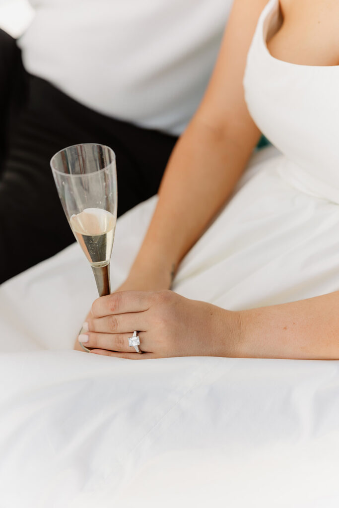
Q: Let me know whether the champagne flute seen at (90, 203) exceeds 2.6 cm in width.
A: yes
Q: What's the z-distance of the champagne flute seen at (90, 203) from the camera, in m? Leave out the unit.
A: 0.730
